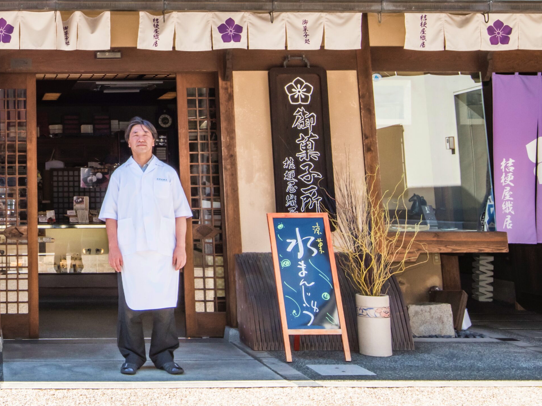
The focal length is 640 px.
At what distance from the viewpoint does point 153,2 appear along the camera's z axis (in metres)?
6.01

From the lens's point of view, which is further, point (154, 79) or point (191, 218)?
point (154, 79)

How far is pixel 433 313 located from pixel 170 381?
3.74 metres

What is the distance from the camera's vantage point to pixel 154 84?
1088cm

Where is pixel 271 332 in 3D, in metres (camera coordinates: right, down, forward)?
(0.00, 1.31, 6.42)

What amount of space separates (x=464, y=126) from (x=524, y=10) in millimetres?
1681

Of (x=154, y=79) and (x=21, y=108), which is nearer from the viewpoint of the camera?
(x=21, y=108)

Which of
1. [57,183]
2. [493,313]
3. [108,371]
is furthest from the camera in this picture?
[57,183]

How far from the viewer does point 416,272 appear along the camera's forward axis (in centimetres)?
825

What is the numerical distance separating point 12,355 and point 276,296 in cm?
260

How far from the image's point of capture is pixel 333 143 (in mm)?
7286

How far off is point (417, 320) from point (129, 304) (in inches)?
148

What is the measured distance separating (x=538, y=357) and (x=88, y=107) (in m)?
9.50

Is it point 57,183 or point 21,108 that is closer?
point 21,108

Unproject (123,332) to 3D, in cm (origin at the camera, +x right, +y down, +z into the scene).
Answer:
(-123, 108, 531)

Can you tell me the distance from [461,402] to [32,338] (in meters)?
4.60

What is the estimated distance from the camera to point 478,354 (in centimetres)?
642

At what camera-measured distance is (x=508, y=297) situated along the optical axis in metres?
11.0

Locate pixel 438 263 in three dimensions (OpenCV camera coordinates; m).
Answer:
(2.19, 0.79, 8.28)

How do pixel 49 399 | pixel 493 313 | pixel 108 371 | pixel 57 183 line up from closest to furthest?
pixel 49 399 < pixel 108 371 < pixel 493 313 < pixel 57 183

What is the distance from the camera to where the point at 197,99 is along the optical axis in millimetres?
7309

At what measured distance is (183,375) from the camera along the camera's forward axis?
5156 mm

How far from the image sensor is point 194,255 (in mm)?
7208
